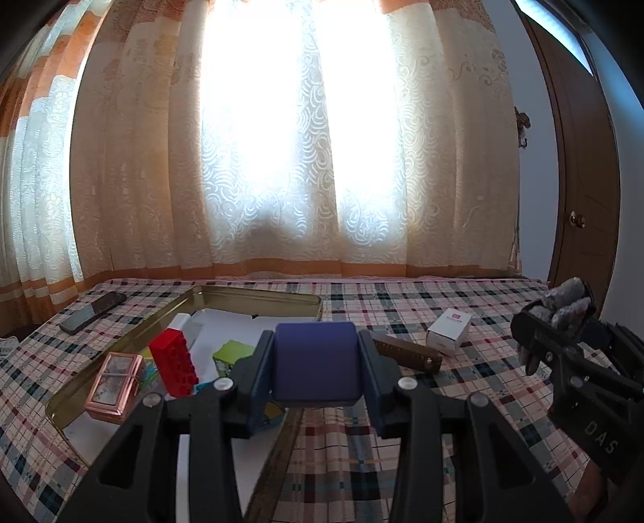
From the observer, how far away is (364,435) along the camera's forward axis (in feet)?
0.554

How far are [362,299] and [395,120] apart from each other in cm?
35.4

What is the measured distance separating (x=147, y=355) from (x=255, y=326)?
14.9 cm

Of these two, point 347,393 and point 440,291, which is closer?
point 347,393

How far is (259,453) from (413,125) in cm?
57.5

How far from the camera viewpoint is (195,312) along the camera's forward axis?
0.337m

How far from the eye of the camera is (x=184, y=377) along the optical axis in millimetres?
188

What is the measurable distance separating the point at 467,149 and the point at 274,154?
403 millimetres

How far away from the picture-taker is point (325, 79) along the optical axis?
360 mm

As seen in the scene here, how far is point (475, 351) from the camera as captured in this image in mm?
260

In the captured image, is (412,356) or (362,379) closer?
(362,379)

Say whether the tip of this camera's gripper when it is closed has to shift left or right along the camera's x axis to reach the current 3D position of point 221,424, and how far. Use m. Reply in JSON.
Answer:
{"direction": "left", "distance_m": 0.027}

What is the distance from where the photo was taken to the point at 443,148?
0.405 m

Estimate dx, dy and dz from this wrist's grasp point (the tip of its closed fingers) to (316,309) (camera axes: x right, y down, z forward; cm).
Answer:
(0.3, 1.0, 18.5)

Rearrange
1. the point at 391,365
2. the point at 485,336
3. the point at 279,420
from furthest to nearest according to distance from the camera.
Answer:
1. the point at 485,336
2. the point at 279,420
3. the point at 391,365

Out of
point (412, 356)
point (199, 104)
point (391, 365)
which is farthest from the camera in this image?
point (199, 104)

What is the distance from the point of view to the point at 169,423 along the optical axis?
0.060 metres

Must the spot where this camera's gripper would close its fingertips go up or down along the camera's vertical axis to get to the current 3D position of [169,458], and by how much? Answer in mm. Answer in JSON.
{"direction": "down", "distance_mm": 22}

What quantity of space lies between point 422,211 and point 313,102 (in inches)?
12.07

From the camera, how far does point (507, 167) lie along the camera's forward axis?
1.341ft

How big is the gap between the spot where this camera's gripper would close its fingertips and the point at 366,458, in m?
0.113

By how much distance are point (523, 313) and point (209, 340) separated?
316 mm

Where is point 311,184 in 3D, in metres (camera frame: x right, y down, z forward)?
(-0.006, -0.170, 0.437)

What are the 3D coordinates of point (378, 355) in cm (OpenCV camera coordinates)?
(2.6, 3.3, 9.5)

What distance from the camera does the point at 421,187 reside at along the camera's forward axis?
0.450 m

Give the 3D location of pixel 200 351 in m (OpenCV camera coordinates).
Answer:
(-0.136, 0.091, 0.262)

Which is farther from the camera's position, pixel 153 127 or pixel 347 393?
pixel 153 127
